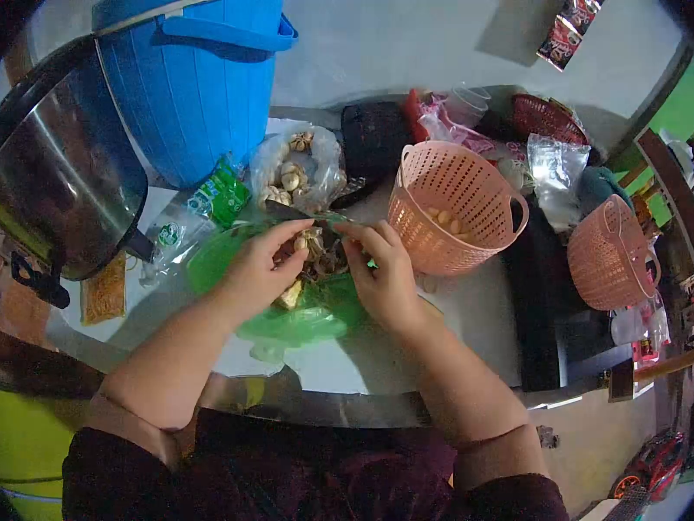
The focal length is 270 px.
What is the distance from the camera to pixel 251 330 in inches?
11.92

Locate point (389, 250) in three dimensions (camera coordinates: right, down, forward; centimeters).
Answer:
(4.4, -1.0, 27.5)

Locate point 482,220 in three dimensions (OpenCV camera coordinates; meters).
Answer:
(0.222, -0.068, 0.397)

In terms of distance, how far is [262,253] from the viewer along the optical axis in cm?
26.9

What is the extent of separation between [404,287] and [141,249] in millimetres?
369

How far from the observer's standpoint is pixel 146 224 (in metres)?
0.345

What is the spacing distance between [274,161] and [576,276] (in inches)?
20.45

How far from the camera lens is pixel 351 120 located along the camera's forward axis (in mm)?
468

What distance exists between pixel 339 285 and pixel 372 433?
19.6 cm

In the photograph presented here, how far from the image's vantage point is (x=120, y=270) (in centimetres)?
29.2

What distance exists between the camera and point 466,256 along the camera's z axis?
295 millimetres

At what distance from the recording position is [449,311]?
0.381 metres

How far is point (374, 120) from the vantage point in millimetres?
463

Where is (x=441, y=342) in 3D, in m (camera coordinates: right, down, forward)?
(0.105, 0.091, 0.274)

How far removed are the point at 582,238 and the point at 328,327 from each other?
0.409m

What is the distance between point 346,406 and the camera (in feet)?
0.969

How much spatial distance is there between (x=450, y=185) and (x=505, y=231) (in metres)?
0.129
